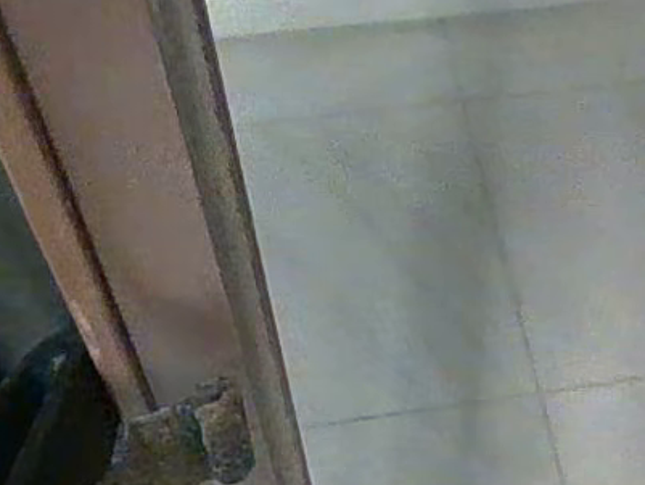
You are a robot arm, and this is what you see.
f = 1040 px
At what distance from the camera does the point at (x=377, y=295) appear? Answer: About 119.0 cm.
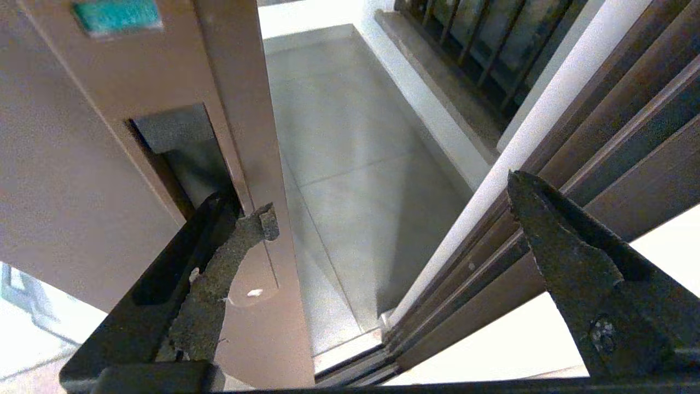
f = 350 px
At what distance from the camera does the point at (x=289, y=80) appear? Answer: About 130.9 cm.
